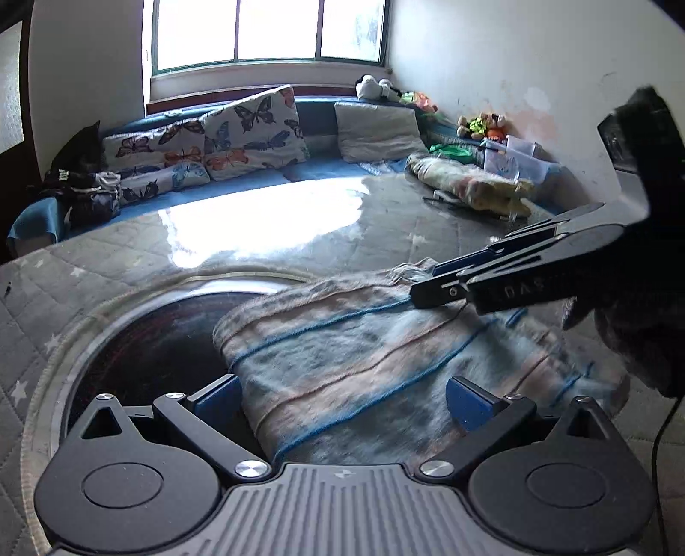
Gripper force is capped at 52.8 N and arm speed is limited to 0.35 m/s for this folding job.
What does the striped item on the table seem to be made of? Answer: Soft fabric
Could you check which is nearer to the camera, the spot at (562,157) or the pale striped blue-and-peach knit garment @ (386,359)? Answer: Going with the pale striped blue-and-peach knit garment @ (386,359).
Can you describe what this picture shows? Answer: A robot gripper reaches toward a striped cloth on a covered table, with a second gripper in the foreground and a blue sofa with cushions under a window behind.
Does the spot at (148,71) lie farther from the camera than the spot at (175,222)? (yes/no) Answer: Yes
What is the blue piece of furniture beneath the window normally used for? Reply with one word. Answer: Sitting
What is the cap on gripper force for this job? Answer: 52.8 N
